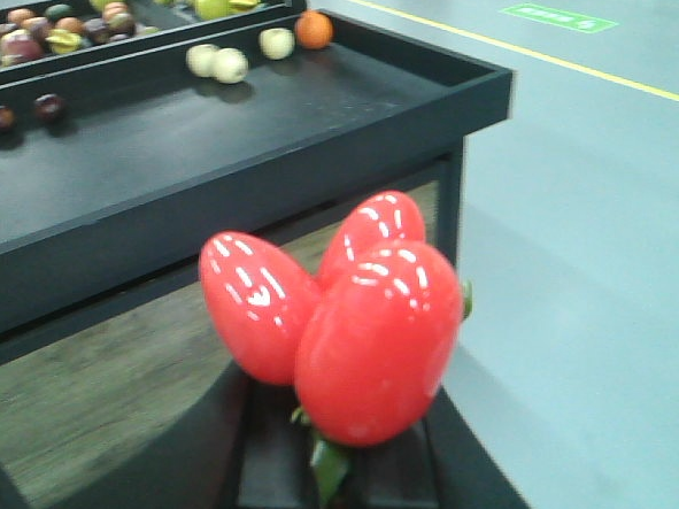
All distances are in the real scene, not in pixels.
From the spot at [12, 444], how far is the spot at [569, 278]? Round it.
about 145 centimetres
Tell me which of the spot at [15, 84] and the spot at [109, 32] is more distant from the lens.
the spot at [109, 32]
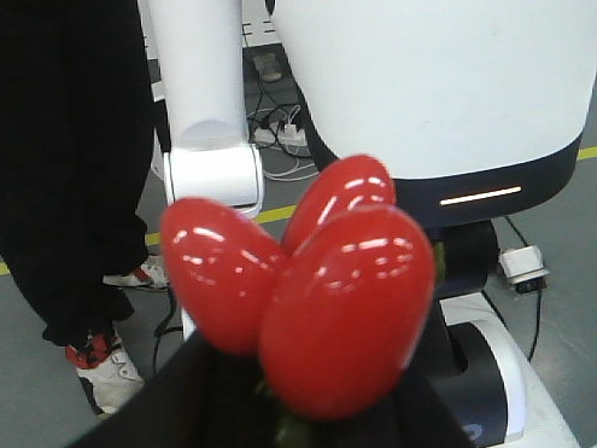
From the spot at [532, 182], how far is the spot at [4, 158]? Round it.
about 81 centimetres
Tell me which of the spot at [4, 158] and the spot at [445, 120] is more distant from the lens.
the spot at [4, 158]
